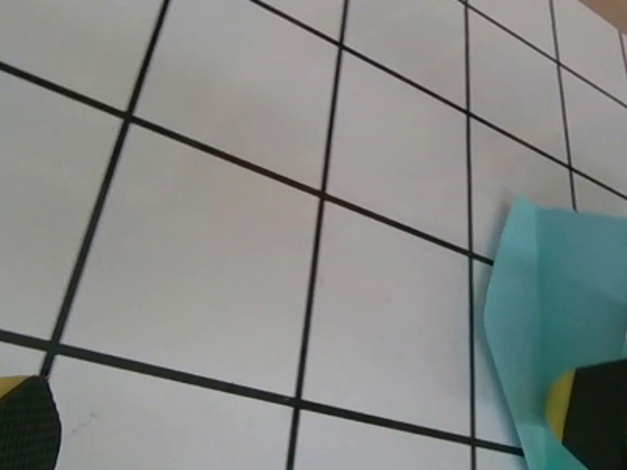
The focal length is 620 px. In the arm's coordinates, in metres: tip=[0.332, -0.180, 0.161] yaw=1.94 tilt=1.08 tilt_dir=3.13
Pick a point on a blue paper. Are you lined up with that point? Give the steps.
Blue paper: pixel (567, 268)
Where the gripper would land if it went straight down: (80, 465)
Gap right in the image ≈ 0.248 m
Gap up in the image ≈ 0.115 m
Image right, in the arm's axes = (cos(yaw), sin(yaw)) = (cos(1.94), sin(1.94)) = (-0.361, 0.933)
Image up, in the arm's axes = (-sin(yaw), cos(yaw)) = (-0.933, -0.361)
Move = gap right × image right + gap up × image up = 0.248 × (-0.361, 0.933) + 0.115 × (-0.933, -0.361) = (-0.197, 0.190) m
New position = tip + move = (0.332, -0.180) + (-0.197, 0.190) = (0.135, 0.010) m
Distance to move = √((-0.197)² + 0.190²) = 0.274 m
Lined up (within 0.02 m)? 0.274 ≥ 0.02, so no
